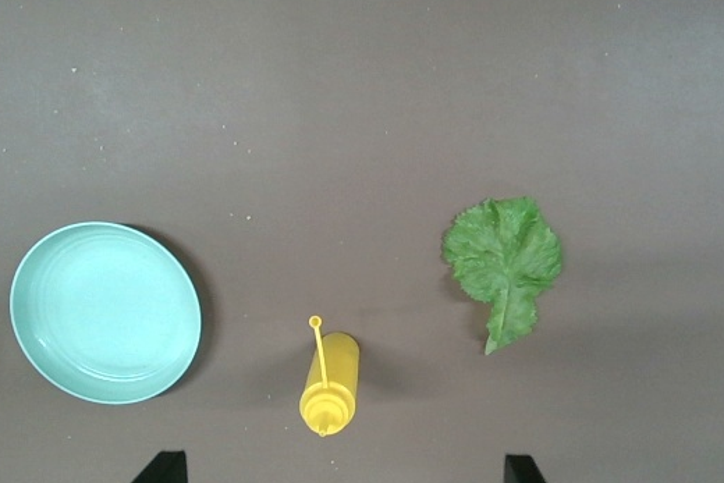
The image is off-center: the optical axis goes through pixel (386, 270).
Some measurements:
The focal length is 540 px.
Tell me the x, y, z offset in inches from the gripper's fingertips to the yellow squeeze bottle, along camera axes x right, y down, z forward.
[-1.4, 1.4, 11.7]

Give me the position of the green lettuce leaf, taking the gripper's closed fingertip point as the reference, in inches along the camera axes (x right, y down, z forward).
[5.2, -3.2, 15.9]

